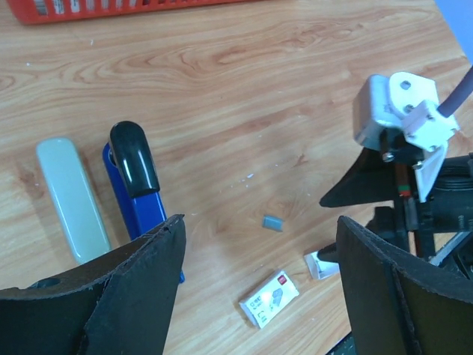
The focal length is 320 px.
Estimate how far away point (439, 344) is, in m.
0.063
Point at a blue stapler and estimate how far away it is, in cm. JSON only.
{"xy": [128, 161], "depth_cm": 25.7}
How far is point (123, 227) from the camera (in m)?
0.301
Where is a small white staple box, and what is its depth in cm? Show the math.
Location: (276, 292)
Edge pixels: (248, 317), (291, 281)
Span in pixels = sqrt((291 - 248)^2 + (317 - 281)^2) = 56 px
Actual span ≈ 5.6 cm
Depth = focal length * actual span / span in pixels = 320 * 5.6 / 56 = 32.0 cm
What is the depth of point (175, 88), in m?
0.363
